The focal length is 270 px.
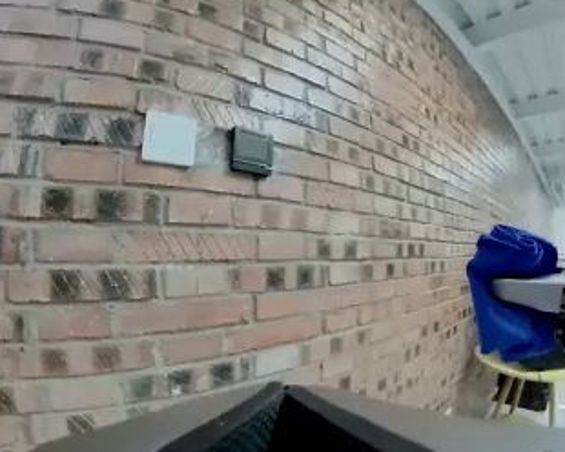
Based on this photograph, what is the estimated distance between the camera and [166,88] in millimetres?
463

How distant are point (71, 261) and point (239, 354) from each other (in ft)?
1.165

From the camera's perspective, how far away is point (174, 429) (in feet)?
0.210

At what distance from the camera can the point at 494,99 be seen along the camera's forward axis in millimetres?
1874

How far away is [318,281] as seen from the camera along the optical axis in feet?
2.114

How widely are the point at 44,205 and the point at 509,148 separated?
2992mm

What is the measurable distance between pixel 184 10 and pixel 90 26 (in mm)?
196

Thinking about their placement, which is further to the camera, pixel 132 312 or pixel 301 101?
pixel 301 101

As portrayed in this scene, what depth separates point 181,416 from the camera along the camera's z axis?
2.84 inches

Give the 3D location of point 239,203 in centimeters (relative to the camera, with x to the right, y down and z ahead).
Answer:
(-8.3, -4.5, 53.3)

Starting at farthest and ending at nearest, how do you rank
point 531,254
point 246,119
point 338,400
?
1. point 246,119
2. point 531,254
3. point 338,400

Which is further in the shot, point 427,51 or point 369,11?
point 427,51

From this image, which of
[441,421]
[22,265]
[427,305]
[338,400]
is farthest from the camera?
[427,305]

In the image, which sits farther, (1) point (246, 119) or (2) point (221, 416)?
(1) point (246, 119)

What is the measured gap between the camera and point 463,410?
4.437 feet

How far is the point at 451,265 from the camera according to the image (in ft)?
3.659

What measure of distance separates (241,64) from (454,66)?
1431 millimetres

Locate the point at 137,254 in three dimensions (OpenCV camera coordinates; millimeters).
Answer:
(-239, 44, 419)

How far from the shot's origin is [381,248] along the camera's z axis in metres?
0.799

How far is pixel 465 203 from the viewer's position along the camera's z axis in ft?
4.092

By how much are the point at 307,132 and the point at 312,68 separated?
7.36 inches

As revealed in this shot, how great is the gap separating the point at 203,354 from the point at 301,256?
298mm

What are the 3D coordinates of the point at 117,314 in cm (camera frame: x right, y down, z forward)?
(-27.0, 14.1, 39.2)
